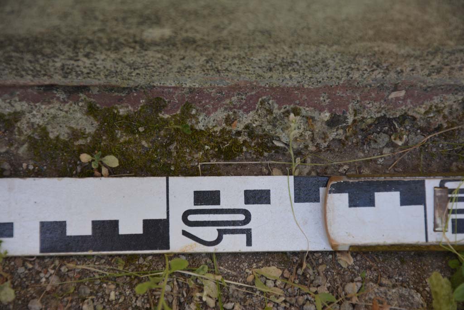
the rusty metal clasp measured width:
0.5 cm
real length of the rusty metal clasp:
1.7 cm
the rusty metal clasp observed depth:
13.4 cm
